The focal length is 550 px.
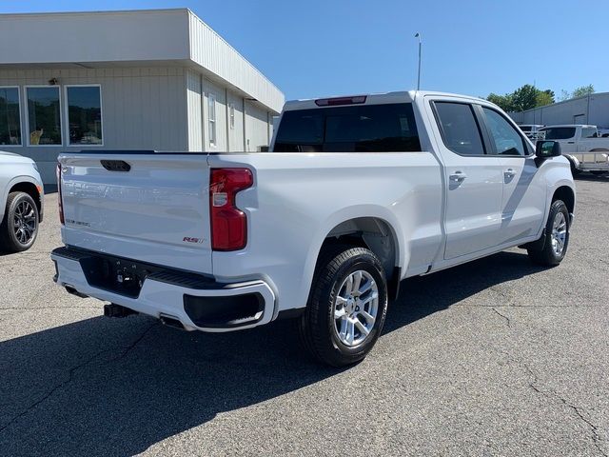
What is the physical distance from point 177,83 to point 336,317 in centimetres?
1402

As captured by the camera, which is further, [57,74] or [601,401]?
[57,74]

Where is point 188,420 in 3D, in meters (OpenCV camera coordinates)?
(-0.69, 1.15, 3.31)

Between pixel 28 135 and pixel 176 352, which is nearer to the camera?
pixel 176 352

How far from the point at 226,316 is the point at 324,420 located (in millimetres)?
854

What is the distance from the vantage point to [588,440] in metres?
3.09

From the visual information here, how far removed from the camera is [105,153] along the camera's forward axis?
149 inches

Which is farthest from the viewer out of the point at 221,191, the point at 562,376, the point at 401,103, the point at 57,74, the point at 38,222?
the point at 57,74

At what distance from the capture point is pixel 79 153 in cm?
401

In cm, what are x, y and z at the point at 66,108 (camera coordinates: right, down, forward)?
(-736, -372, 1711)

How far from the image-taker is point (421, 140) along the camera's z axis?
4828mm

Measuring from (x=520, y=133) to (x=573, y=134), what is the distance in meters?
20.2

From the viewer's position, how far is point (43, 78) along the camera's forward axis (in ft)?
55.8

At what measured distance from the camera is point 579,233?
9.84 metres

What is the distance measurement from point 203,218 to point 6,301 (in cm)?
356

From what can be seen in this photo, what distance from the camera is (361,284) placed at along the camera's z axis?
4094mm

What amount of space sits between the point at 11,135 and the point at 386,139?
632 inches

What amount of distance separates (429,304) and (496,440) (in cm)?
249

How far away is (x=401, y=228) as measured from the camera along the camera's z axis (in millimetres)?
4289

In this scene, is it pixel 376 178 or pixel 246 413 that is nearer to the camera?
pixel 246 413

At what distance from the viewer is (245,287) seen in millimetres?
3191

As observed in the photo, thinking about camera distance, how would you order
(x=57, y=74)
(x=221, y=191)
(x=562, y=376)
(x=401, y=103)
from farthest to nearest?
1. (x=57, y=74)
2. (x=401, y=103)
3. (x=562, y=376)
4. (x=221, y=191)

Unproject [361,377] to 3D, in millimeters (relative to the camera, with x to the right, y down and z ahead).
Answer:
(398, 1047, 3898)
